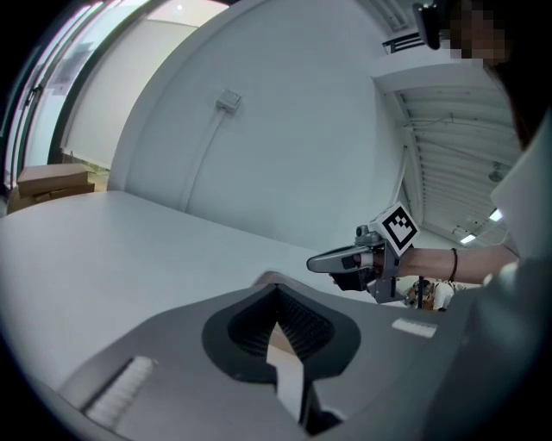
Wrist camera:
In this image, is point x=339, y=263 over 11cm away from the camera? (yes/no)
Yes
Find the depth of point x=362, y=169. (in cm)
About 91cm.
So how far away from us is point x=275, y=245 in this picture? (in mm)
574mm or so.
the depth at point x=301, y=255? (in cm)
Roughly 60cm.
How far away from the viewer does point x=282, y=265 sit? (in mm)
About 451mm from the camera.
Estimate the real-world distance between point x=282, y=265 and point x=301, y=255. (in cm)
I'd say 18cm.
